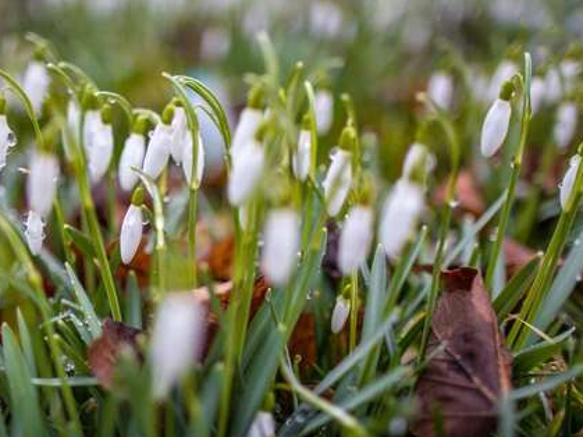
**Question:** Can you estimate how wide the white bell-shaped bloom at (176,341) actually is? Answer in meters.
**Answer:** Maybe 0.011 m.

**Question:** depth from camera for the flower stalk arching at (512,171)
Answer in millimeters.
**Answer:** Looks like 314 mm.

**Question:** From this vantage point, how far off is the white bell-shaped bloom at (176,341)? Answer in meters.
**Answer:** The white bell-shaped bloom at (176,341) sits about 0.234 m away.

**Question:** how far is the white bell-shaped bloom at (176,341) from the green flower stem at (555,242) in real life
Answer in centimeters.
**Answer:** It comes to 13.1 cm.

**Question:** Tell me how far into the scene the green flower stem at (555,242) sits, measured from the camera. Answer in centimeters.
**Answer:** Around 31.0 cm.

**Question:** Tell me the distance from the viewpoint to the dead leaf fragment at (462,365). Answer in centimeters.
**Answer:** Around 30.4 cm.

